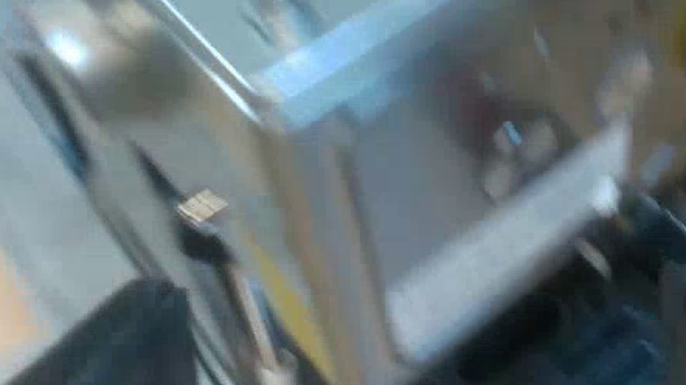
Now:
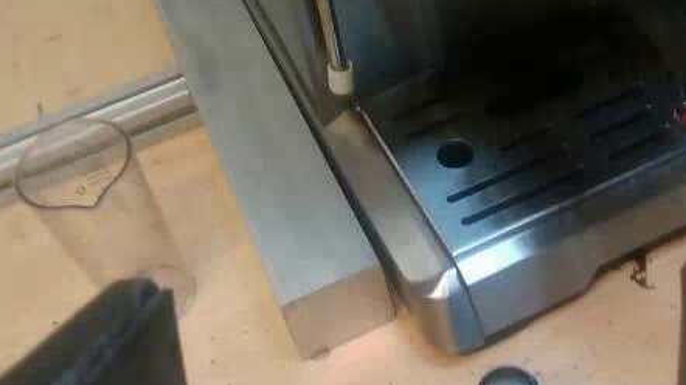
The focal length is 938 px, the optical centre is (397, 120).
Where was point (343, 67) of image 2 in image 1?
[276, 360]
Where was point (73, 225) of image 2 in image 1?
out of view
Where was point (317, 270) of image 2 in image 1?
out of view
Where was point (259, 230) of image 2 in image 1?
out of view
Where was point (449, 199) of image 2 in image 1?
out of view
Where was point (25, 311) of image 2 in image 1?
out of view
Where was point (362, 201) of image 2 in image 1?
out of view
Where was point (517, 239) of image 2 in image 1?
out of view
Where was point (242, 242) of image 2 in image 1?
out of view
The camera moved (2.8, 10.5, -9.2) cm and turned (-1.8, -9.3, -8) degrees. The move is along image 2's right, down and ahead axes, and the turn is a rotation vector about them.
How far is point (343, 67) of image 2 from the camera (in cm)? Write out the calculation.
In image 1: (276, 360)
Lens distortion: small
With the camera's turn undone = (276, 360) rotated by (1.8, 9.3, 8) degrees = (399, 318)
Shift in y = 318 - 67 = 251 px
Pixels from centre = 318 - 120 = 198 px
Depth = (focal length * move down - pixels from centre * move ahead) / shift = (938 * 10.5 - 198 * (-9.2)) / 251 = (9849 - (-1821.6)) / 251 = 11670.6 / 251 = 46.5 cm
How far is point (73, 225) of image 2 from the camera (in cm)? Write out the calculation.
In image 1: out of view, so can't triangulate
Depth by eye ≈ 41.9 cm
